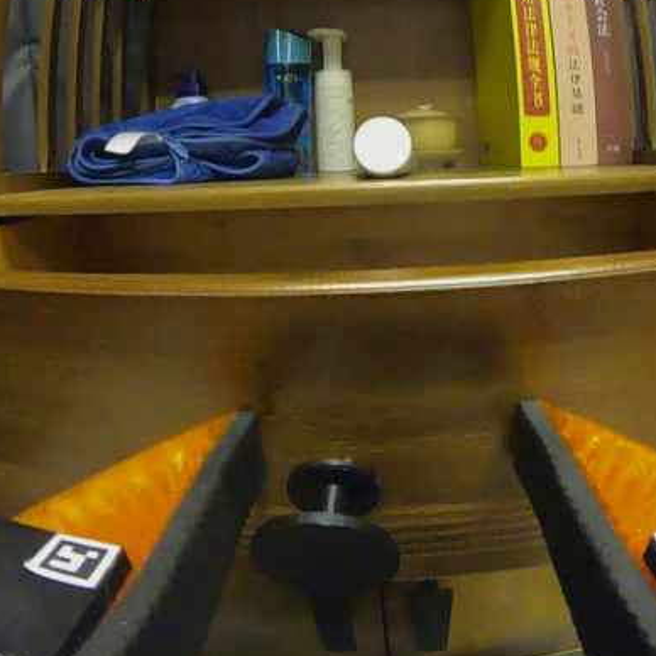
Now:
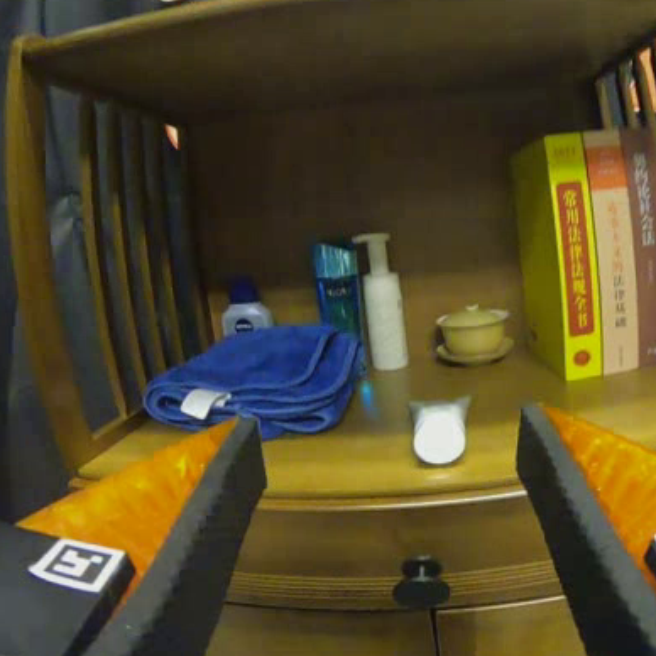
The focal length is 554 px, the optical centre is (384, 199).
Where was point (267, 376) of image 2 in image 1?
[204, 118]
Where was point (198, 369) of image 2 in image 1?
[133, 122]
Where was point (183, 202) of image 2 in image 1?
[145, 11]
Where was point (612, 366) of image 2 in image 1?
[570, 157]
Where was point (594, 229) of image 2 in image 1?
[549, 12]
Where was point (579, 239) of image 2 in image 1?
[534, 18]
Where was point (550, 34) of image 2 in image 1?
out of view
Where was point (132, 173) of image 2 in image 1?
out of view
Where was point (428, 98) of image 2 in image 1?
out of view
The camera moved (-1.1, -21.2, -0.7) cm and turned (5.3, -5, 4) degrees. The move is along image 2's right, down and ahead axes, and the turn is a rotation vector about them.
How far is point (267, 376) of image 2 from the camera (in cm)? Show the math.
In image 1: (204, 118)
Lens distortion: too large to triangulate
Estimated depth: about 48.3 cm
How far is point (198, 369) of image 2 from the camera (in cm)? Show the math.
In image 1: (133, 122)
Lens distortion: too large to triangulate
Estimated depth: about 50.3 cm
